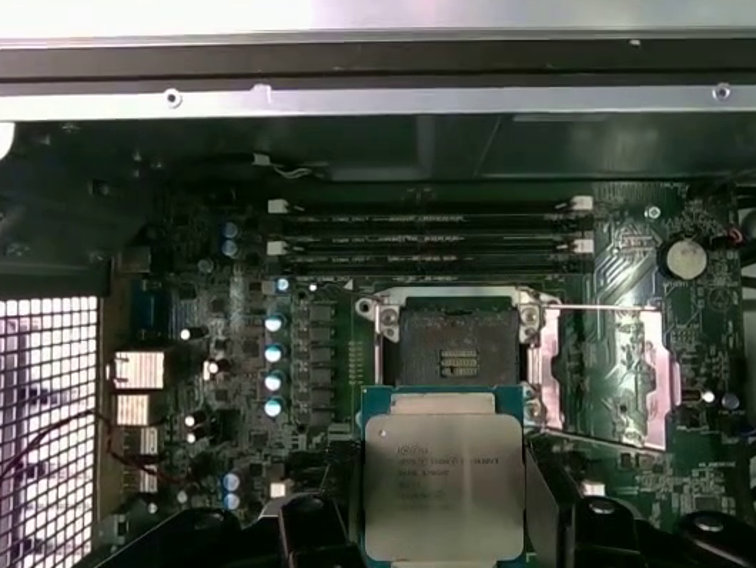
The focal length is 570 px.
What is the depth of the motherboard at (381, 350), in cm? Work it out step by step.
Real size ≈ 30.0 cm
Edges: (130, 346), (743, 356)
Apparent size = √((743 - 130)² + (356 - 346)²) = 613 px
Depth = focal length × real size / apparent size = 570 × 30.0 / 613 = 27.9 cm
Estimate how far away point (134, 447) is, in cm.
26.9
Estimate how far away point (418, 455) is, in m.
0.15
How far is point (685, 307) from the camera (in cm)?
28.3
